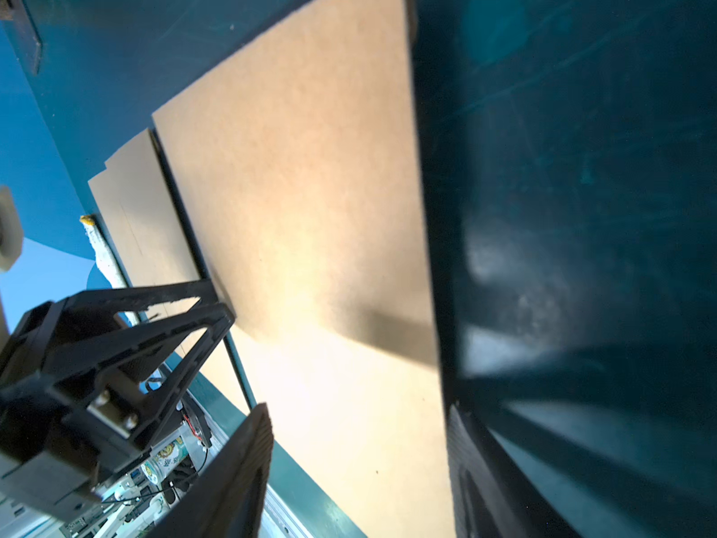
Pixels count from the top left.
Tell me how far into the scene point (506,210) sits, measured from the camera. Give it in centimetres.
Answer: 7.0 centimetres
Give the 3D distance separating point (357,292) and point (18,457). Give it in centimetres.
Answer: 14.9 centimetres
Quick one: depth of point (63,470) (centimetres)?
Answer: 13.3 centimetres
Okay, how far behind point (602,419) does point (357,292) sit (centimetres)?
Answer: 3.8 centimetres
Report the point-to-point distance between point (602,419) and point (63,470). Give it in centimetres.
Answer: 19.9 centimetres
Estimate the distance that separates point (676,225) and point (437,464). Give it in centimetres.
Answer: 10.4 centimetres
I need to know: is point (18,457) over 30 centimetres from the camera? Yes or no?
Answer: no
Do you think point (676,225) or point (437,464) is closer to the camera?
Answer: point (676,225)
